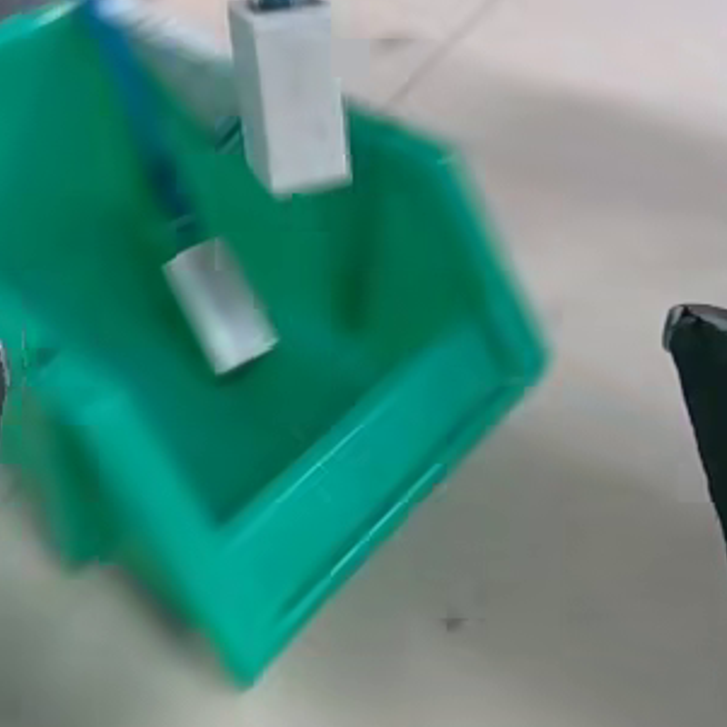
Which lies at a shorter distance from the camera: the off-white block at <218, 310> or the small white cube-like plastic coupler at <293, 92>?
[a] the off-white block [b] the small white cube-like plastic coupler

b

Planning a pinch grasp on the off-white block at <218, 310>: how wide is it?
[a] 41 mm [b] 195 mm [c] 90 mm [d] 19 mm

d

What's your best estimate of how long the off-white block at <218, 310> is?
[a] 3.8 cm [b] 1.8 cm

a

